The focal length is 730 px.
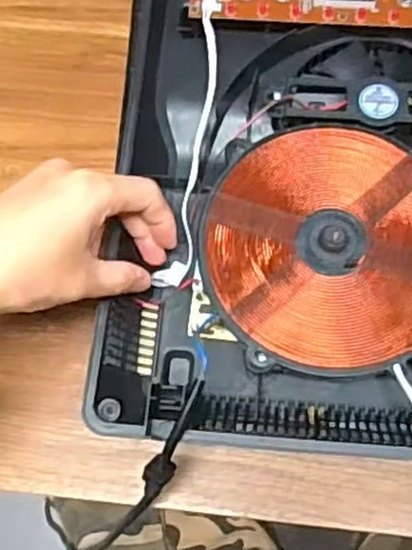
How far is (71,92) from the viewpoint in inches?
21.55

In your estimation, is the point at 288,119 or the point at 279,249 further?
the point at 288,119

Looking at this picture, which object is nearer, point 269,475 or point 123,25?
point 269,475

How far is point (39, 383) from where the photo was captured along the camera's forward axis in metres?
0.48

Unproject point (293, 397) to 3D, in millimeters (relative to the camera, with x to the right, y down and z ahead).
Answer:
(53, 74, 443)

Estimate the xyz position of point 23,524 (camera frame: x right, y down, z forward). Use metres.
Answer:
(-0.176, 0.240, 0.706)

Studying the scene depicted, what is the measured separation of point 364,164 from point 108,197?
167 mm

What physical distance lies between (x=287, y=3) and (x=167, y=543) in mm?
421

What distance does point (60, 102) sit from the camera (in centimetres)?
54.6

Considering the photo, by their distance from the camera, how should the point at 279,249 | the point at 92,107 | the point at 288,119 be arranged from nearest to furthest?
the point at 279,249 < the point at 288,119 < the point at 92,107

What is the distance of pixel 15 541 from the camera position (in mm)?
700

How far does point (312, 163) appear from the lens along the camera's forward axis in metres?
0.46

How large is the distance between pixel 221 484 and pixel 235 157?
0.671 ft

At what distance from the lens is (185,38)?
523 mm

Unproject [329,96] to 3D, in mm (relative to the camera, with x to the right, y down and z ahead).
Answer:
(82, -118, 482)

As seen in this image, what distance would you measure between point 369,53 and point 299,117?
85mm

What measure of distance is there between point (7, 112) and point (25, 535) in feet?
1.33

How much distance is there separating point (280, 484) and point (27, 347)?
0.19 meters

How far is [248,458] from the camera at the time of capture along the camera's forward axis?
0.46m

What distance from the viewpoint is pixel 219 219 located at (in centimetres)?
44.8

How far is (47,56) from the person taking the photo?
1.830ft

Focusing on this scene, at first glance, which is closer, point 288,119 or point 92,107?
point 288,119

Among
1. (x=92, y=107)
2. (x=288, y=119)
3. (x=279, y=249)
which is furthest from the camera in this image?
(x=92, y=107)
